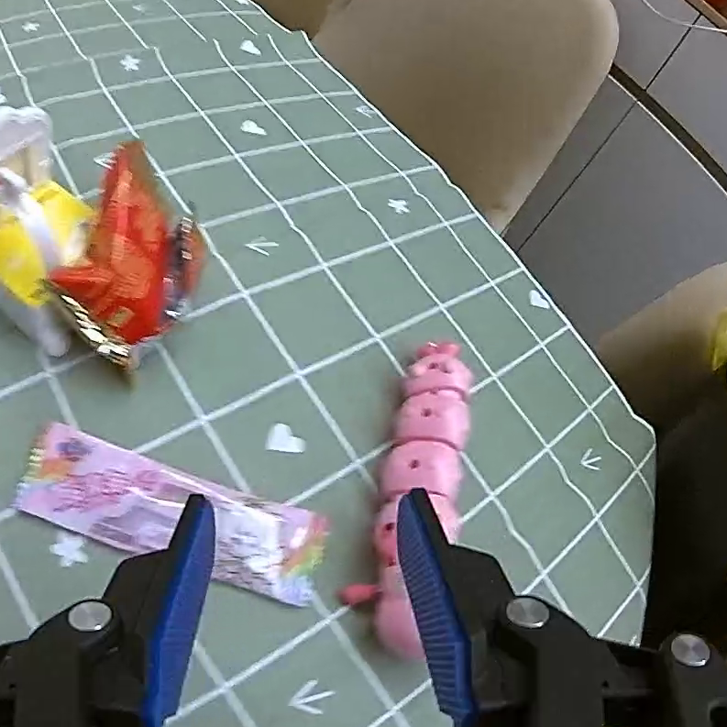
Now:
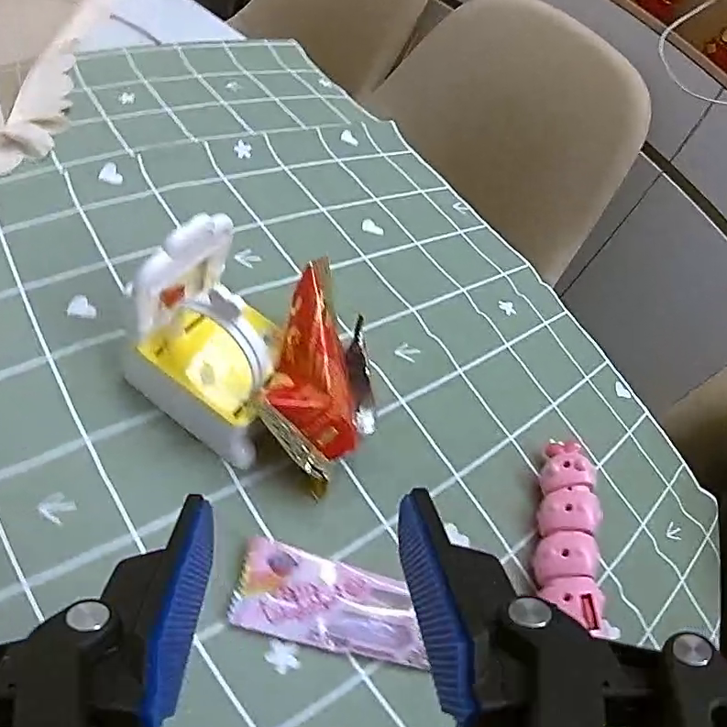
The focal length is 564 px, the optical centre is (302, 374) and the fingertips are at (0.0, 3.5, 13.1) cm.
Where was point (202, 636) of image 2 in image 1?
out of view
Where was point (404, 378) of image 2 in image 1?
[252, 270]
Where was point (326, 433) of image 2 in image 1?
[118, 313]
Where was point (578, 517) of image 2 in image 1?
[436, 424]
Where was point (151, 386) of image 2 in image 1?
out of view
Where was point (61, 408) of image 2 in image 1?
out of view
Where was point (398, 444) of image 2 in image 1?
[230, 336]
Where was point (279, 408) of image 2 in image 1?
[61, 284]
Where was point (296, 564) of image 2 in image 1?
[89, 451]
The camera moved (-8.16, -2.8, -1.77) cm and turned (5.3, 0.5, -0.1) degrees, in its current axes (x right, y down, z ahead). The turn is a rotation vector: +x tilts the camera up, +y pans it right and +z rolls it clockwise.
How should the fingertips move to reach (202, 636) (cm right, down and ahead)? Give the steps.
Match in image 1: out of view, so can't triangulate
Depth ≈ 19.7 cm
Right of the camera ≈ -3.9 cm
Down from the camera ≈ 10.1 cm
From the fingertips = (right, down, depth) − fingertips = (-3.9, 10.1, 19.7) − (0.0, 3.5, 13.1) = (-3.9, 6.6, 6.6) cm
If I closed now, would that point be between the fingertips? no
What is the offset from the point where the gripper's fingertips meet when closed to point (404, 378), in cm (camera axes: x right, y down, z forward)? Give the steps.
Match in image 1: (252, 270)
Lens distortion: small
With the camera's turn undone = (252, 270) rotated by (-5.3, -0.5, 0.1) degrees = (248, 323)
Disparity in x = 248 − 404 = -156 px
Pixels from centre = 248 − 302 = -54 px
Depth = (focal length × move right − pixels from centre × move ahead) ÷ disparity = (564 × (-8.16) − (-54) × (-1.77)) ÷ (-156) = (-4602.24 − 95.58) ÷ (-156) = -4697.82 ÷ (-156) = 30.1 cm
Right of the camera = (x − centre x) × depth ÷ focal length = (404 − 302) × 30.1 ÷ 564 = 5.4 cm
Down from the camera = (y − centre y) × depth ÷ focal length = (378 − 374) × 30.1 ÷ 564 = 0.2 cm
From the fingertips = (right, down, depth) − fingertips = (5.4, 0.2, 30.1) − (0.0, 3.5, 13.1) = (5.4, -3.3, 17.0) cm
If I closed now, would that point be between the fingertips? no
